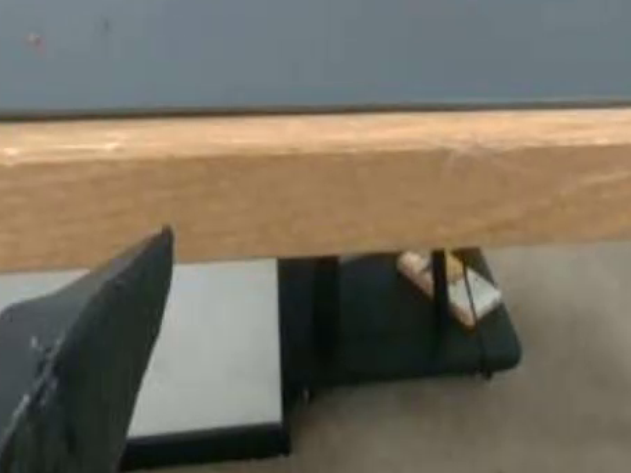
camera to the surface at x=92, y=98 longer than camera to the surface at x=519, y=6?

No

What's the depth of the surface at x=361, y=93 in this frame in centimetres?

16.9 cm

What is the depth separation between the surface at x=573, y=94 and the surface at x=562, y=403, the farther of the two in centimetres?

101.9 cm

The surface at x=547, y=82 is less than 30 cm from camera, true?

Yes

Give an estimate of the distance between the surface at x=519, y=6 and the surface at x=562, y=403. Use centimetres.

107.6 cm

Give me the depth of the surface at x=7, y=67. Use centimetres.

17.3 cm

